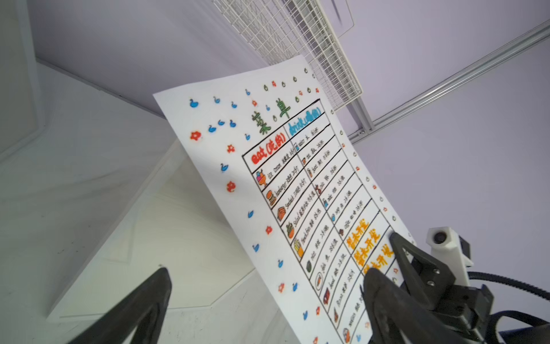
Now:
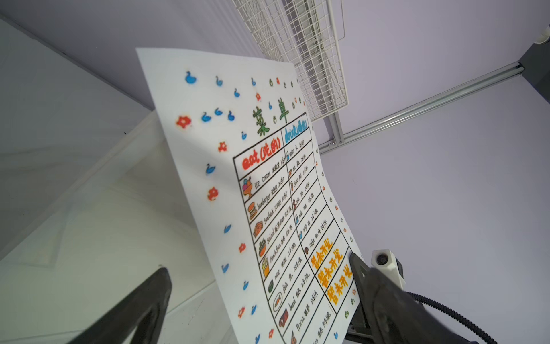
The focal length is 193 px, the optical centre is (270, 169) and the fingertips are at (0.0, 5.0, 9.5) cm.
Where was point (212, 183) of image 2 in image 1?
[228, 178]
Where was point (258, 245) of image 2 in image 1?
[285, 228]
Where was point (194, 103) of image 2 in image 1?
[200, 120]
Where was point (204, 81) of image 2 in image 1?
[205, 103]
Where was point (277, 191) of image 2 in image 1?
[293, 179]
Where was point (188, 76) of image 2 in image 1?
[192, 102]
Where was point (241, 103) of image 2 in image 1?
[239, 112]
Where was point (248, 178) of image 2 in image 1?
[260, 170]
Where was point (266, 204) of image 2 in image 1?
[284, 191]
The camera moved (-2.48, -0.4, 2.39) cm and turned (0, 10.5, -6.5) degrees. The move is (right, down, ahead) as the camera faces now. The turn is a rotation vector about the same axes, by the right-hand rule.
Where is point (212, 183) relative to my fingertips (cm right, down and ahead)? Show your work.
Same point in image 1: (228, 178)
Lens distortion: small
Without the rotation = (228, 178) rotated by (0, -10.5, 6.5) degrees = (188, 171)
Shift in x = 188 − 212 = -24 px
Pixels from centre = 188 − 270 = -82 px
Depth = (focal length × move right − pixels from centre × move ahead) ÷ shift = (193 × (-2.48) − (-82) × 2.39) ÷ (-24) = (-478.64 − (-195.98)) ÷ (-24) = -282.66 ÷ (-24) = 11.8 cm
Right of the camera = (x − centre x) × depth ÷ focal length = (212 − 270) × 11.8 ÷ 193 = -3.5 cm
Down from the camera = (y − centre y) × depth ÷ focal length = (183 − 169) × 11.8 ÷ 193 = 0.9 cm
From the fingertips = (right, down, depth) − fingertips = (-3.5, 0.9, 11.8) − (0.0, 5.0, 9.5) = (-3.5, -4.1, 2.3) cm
If I closed now, would that point be between the fingertips? no
